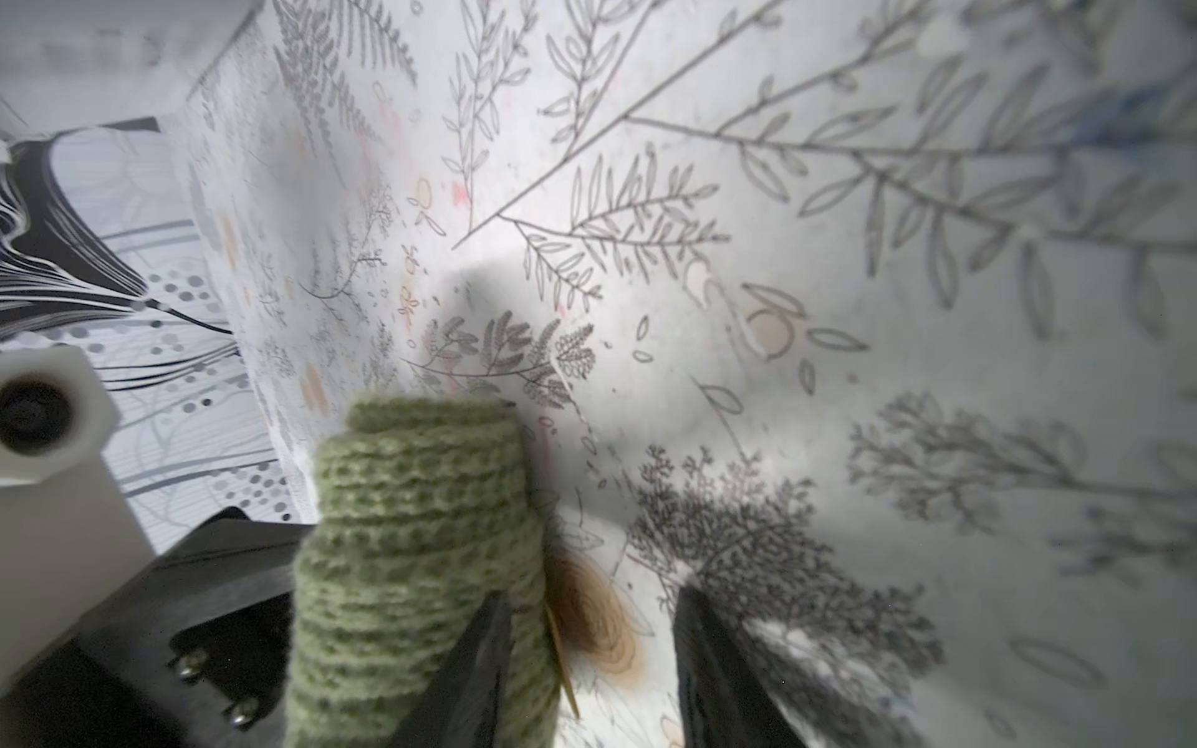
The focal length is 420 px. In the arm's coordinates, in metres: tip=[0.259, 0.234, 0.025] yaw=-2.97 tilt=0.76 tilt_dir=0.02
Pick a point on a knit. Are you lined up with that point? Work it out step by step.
Knit: pixel (430, 531)
Where the gripper would land, going straight down: (637, 573)
Offset right in the picture ≈ -0.034 m
Offset up in the picture ≈ 0.013 m
Picture right, in the arm's axes = (cos(yaw), sin(yaw)) = (cos(-2.97), sin(-2.97)) = (-0.985, -0.171)
Picture up, in the arm's axes = (-sin(yaw), cos(yaw)) = (0.171, -0.985)
Move = offset right × picture right + offset up × picture up = -0.034 × (-0.985, -0.171) + 0.013 × (0.171, -0.985) = (0.036, -0.007) m
Goal = tip + move = (0.259, 0.234) + (0.036, -0.007) = (0.295, 0.227) m
Length of the move = √(0.036² + (-0.007)²) = 0.037 m
Lined up (within 0.02 m)? 0.037 ≥ 0.02, so no
